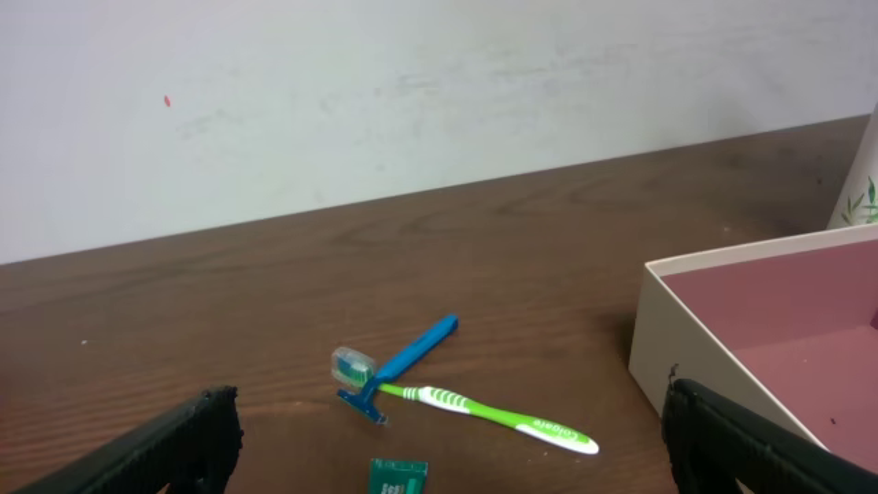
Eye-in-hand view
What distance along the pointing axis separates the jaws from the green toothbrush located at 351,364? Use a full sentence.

Projected onto the approach axis, the distance from the fingertips to the green toothbrush located at 351,364 comes to 17.9 centimetres.

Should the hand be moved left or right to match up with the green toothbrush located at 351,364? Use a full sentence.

The side of the gripper that the green toothbrush located at 351,364 is on is the left.

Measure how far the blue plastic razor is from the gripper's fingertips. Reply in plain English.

Distance from the fingertips to the blue plastic razor: 26.8 centimetres.

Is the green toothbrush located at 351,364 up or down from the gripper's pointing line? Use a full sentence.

In the gripper's own frame, pointing straight at the green toothbrush located at 351,364 requires the gripper to move down.

